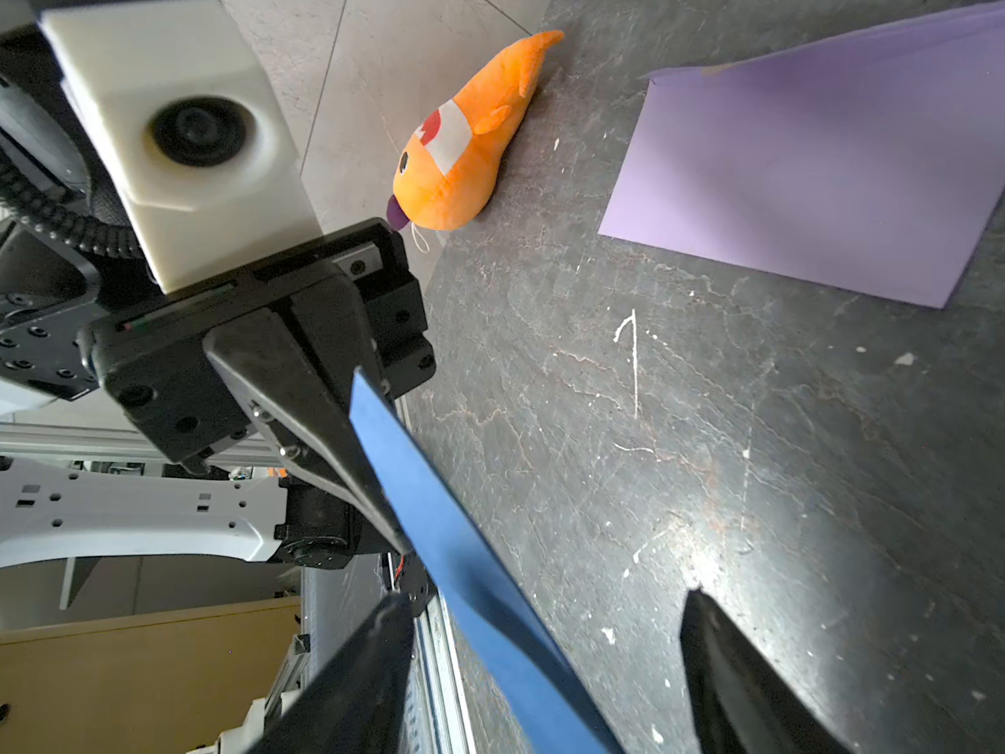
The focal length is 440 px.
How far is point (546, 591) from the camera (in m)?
0.327
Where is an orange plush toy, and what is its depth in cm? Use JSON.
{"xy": [471, 141], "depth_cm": 44.2}
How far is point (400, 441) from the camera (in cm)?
9.5
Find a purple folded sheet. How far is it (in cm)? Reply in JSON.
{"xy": [831, 170], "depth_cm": 21.3}
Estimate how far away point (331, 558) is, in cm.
46.7
